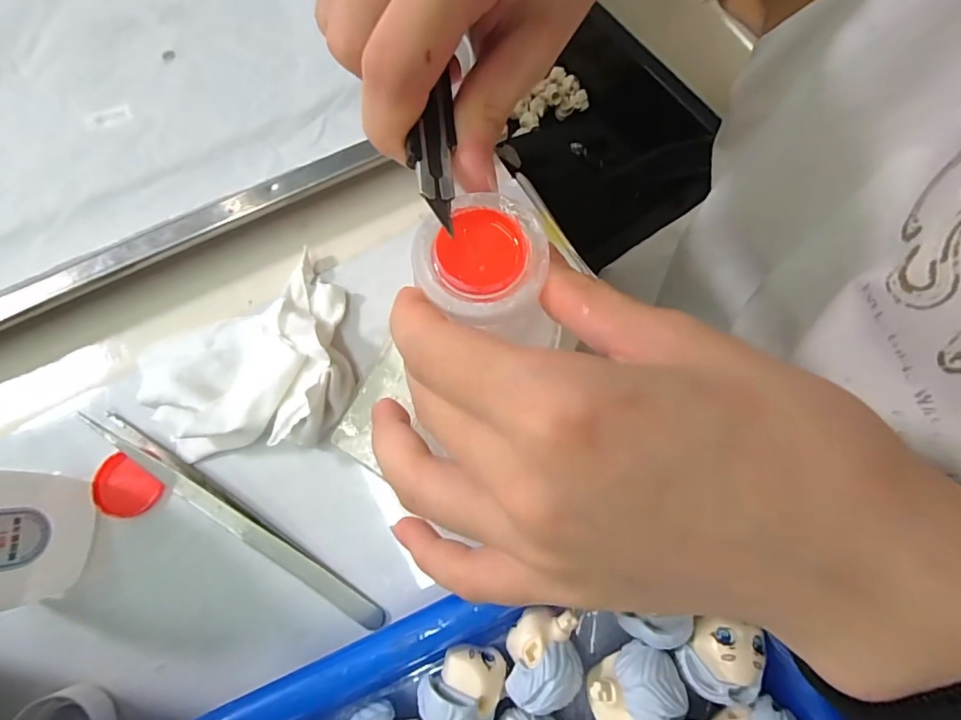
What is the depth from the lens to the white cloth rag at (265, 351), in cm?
19.0
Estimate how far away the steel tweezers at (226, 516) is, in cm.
17.9
